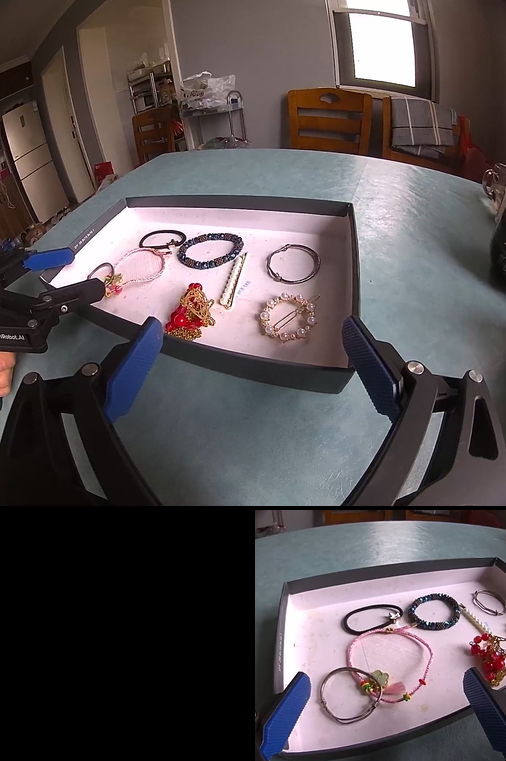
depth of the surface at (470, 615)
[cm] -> The depth is 21.1 cm.
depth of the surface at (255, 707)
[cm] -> The depth is 13.8 cm.
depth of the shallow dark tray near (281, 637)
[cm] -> The depth is 14.6 cm.
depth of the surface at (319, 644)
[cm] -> The depth is 18.5 cm.
